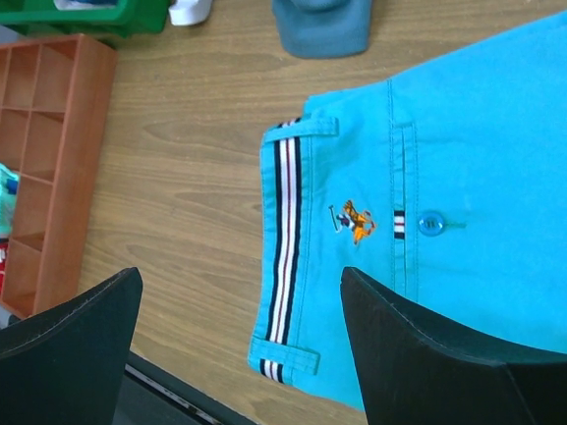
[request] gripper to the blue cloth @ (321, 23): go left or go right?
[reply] right
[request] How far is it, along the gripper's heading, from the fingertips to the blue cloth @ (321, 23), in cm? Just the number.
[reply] 23.3
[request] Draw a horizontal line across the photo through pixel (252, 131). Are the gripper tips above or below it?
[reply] below
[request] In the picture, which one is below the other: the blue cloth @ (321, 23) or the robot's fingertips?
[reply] the robot's fingertips
